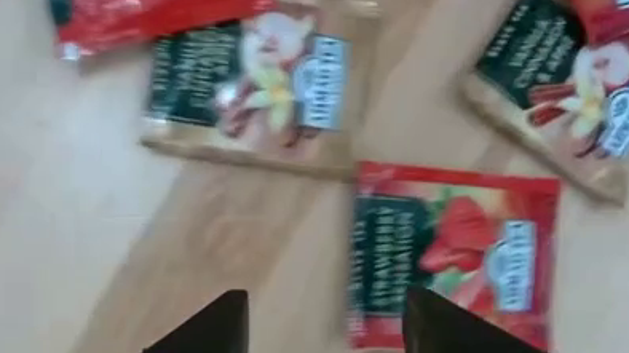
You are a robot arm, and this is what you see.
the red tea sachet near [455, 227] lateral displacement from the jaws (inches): right by 2
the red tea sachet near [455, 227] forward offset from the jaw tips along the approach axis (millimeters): 78
